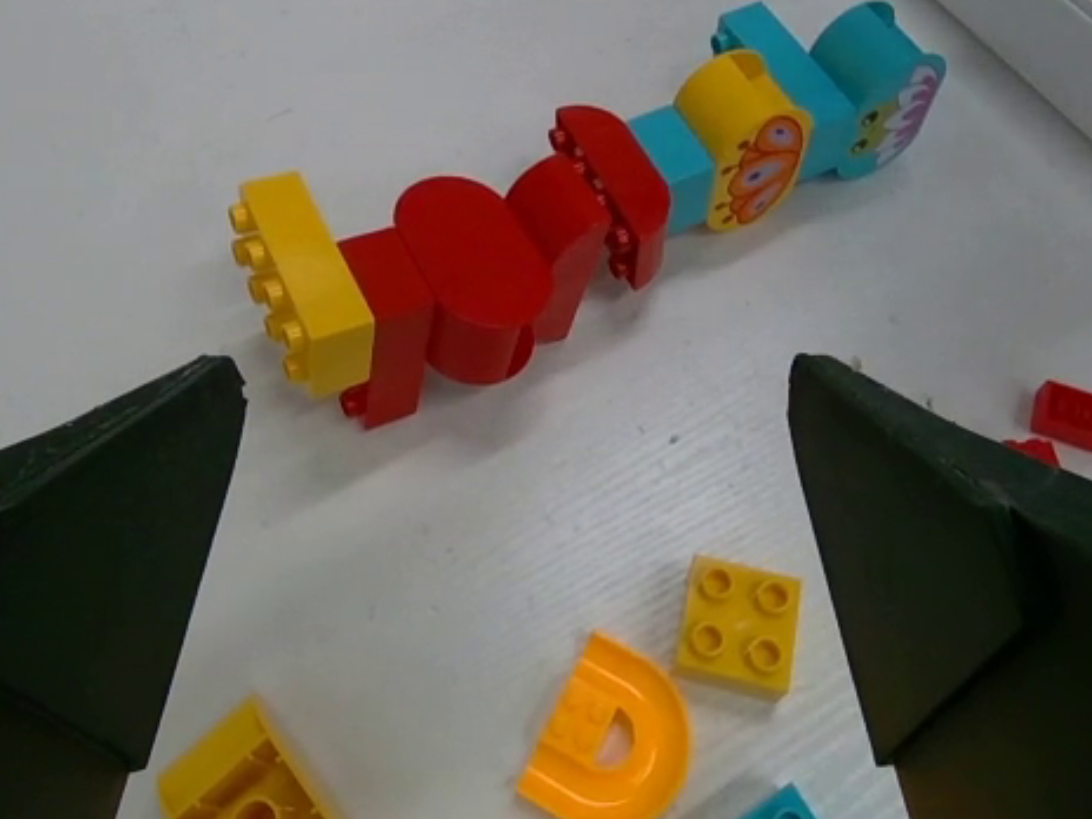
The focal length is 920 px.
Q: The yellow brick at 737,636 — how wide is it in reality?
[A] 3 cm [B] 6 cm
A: A
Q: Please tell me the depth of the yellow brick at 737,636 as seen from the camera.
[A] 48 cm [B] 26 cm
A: B
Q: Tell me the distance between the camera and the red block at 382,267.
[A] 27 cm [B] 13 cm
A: A
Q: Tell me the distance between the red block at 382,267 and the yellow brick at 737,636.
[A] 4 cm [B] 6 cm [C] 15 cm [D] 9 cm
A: C
